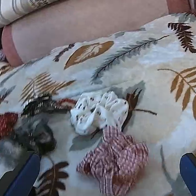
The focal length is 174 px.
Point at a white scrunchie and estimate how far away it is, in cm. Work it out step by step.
Location: (99, 112)
Endpoints: (70, 115), (128, 110)
Apparent size = √((128 − 70)² + (115 − 110)²) = 58 px
Actual size ≈ 9.1 cm
Distance from the camera = focal length × actual size / apparent size = 174 × 9.1 / 58 = 27.3 cm
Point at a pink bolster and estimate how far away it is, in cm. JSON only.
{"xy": [89, 21], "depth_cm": 57.6}
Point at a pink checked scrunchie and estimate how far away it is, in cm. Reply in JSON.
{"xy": [115, 163], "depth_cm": 18.4}
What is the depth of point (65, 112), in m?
0.325
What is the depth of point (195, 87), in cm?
27.3
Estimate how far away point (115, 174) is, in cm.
17.5
